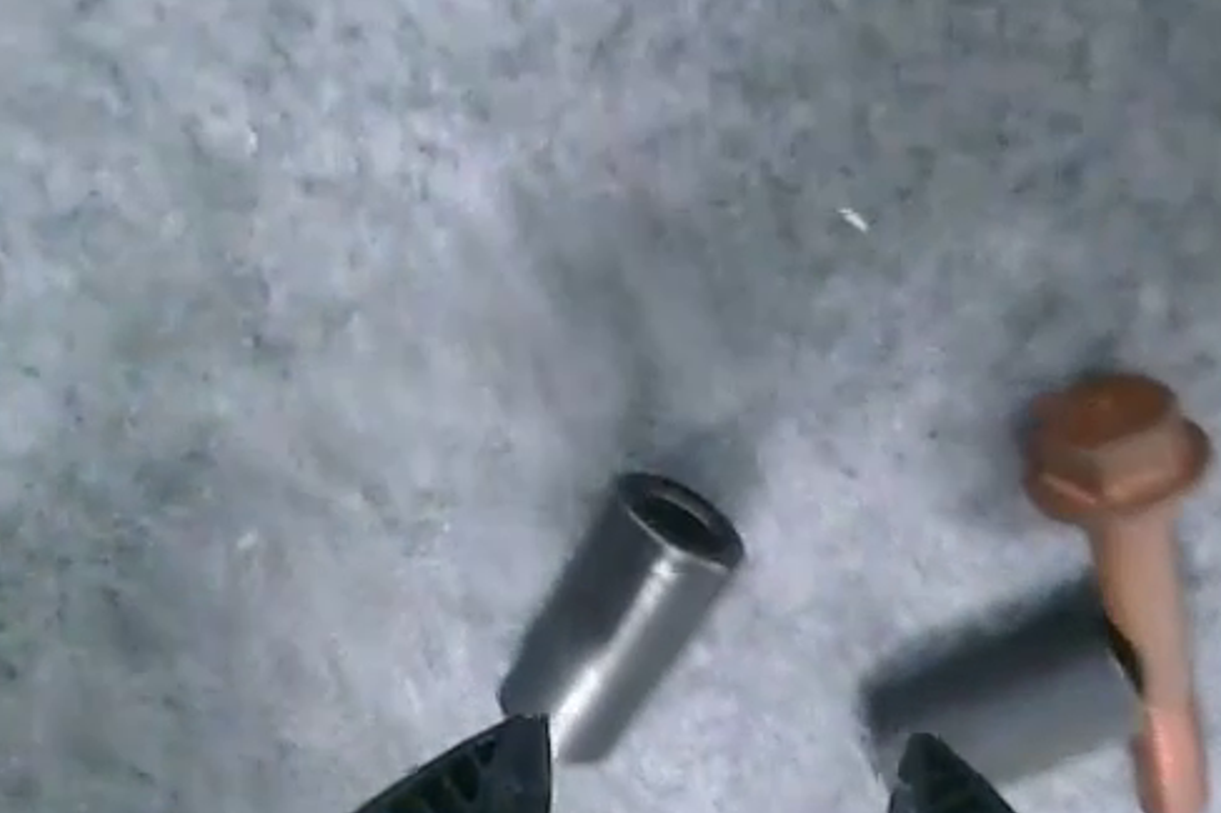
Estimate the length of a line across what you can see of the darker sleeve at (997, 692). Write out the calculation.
Real span ≈ 2.1 cm
Edges: (972, 624), (1027, 774)
Span in the image = sqrt((1027 - 972)^2 + (774 - 624)^2) = 160 px
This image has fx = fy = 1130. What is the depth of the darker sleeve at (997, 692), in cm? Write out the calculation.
Distance from the camera = focal length * real span / span in the image = 1130 * 2.1 / 160 = 14.8 cm
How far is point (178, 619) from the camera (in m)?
0.148
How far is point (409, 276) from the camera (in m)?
0.127
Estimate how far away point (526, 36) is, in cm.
11.6
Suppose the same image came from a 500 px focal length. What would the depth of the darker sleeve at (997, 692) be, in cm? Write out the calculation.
Distance from the camera = focal length * real span / span in the image = 500 * 2.1 / 160 = 6.6 cm
